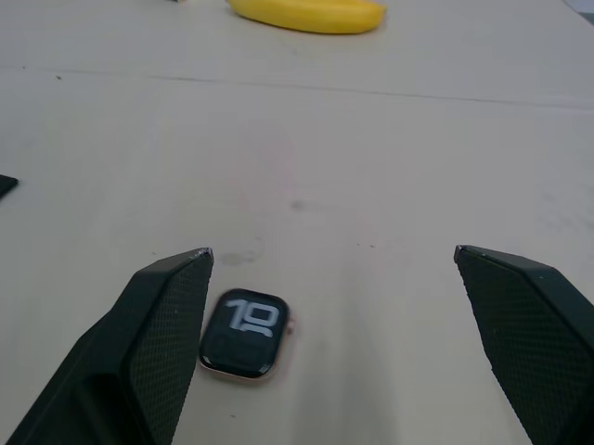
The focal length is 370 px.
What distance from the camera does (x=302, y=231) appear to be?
0.201 m

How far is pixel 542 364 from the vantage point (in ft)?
0.222

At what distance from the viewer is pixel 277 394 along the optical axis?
14.3 cm

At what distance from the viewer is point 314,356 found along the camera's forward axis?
155 millimetres

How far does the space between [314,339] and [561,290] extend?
10.8cm

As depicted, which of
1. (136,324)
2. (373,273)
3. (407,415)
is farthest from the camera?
(373,273)

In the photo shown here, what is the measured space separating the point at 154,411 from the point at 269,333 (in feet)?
0.295

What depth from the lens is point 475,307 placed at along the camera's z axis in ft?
0.305

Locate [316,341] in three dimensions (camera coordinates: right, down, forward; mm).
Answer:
(7, 53, 159)

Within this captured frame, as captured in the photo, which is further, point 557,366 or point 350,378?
point 350,378

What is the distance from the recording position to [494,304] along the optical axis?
0.084 m

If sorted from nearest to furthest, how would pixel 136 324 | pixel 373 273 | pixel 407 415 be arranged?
1. pixel 136 324
2. pixel 407 415
3. pixel 373 273

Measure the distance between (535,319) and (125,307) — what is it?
0.251ft

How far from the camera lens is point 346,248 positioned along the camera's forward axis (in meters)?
0.194

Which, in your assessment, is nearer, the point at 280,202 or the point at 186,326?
the point at 186,326

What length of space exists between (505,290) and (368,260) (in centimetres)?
11.1

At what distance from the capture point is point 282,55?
0.353 metres

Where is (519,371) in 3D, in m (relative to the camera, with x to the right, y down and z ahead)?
(0.045, 0.031, 0.075)

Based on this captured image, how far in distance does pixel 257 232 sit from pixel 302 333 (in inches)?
2.44

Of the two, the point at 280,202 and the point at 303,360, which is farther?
the point at 280,202

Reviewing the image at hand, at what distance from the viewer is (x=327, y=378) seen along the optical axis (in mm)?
149

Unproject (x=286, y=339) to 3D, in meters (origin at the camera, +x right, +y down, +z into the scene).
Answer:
(-0.005, 0.052, 0.158)

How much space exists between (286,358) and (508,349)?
3.73 inches
